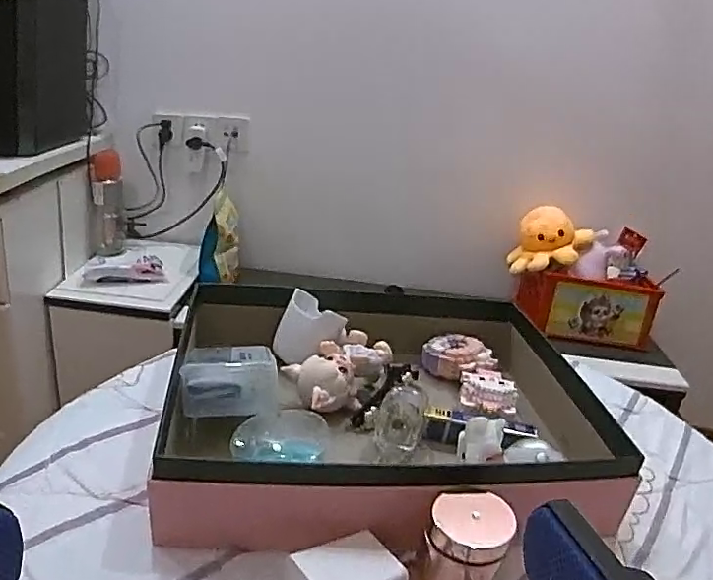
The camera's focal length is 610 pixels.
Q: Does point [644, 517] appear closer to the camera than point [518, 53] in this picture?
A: Yes.
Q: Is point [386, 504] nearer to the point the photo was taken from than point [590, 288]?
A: Yes.
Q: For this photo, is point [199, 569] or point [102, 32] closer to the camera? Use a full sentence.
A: Between point [199, 569] and point [102, 32], the one that comes first in depth is point [199, 569].
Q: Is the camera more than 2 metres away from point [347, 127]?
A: No.
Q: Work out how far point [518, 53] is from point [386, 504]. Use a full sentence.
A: Point [518, 53] and point [386, 504] sit about 1.34 metres from each other.
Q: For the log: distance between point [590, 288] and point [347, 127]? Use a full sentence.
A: As the crow flies, point [590, 288] to point [347, 127] is 0.69 metres.
